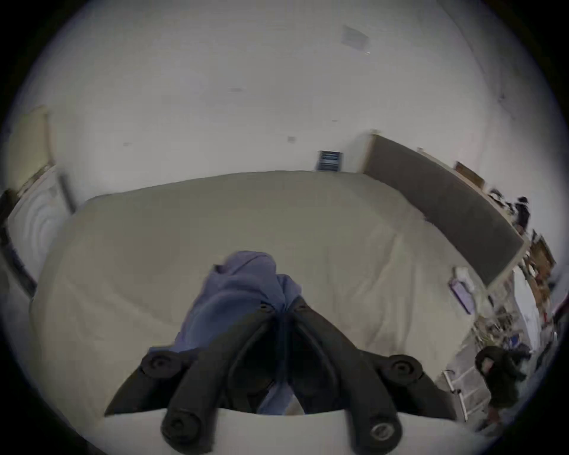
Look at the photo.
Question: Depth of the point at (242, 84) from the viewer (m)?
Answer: 0.626

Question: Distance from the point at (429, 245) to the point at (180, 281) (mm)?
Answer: 873

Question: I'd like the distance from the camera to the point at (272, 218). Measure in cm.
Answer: 57.8

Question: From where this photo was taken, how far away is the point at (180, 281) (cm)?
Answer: 34.3

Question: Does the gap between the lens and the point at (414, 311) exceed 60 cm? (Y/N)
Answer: N

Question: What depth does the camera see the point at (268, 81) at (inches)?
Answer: 25.5

